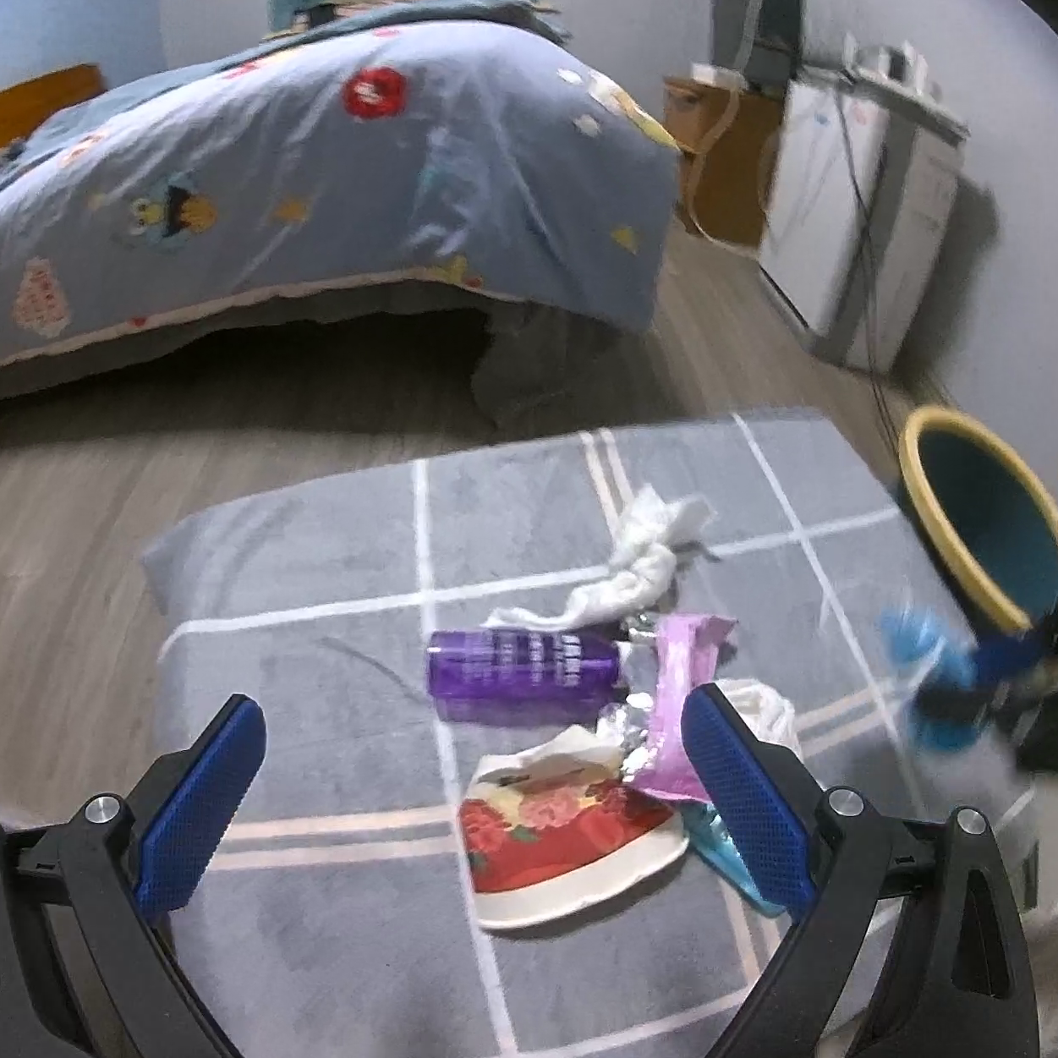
can you tell me if the red flowered packet is down or up from the twisted white tissue in the picture? down
what move in the camera's directions, left/right, up/down and forward/back, gets the twisted white tissue at (645, 559) to where the purple bottle at (518, 670) is? left by 7.0 cm; down by 4.9 cm; back by 3.5 cm
